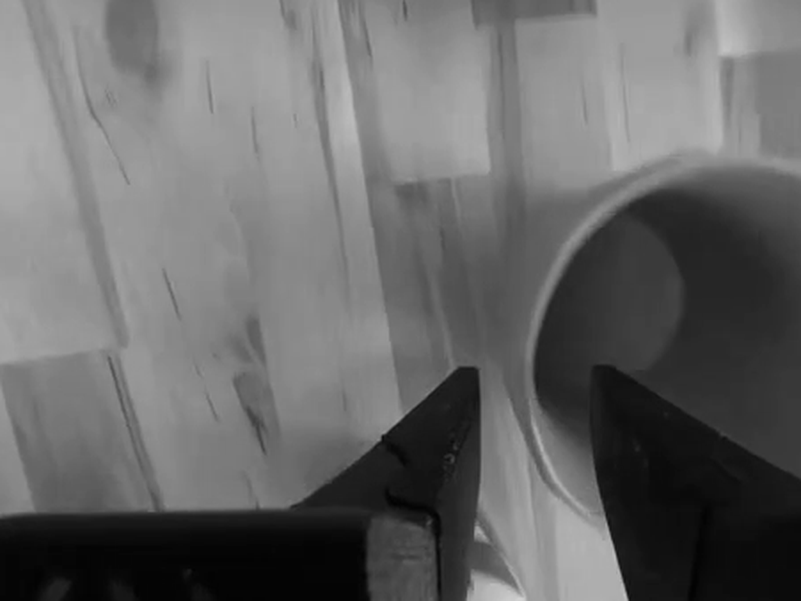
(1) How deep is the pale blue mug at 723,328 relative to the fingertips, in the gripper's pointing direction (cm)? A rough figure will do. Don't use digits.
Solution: seven centimetres
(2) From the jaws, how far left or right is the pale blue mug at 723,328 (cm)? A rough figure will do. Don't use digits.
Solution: seven centimetres to the right
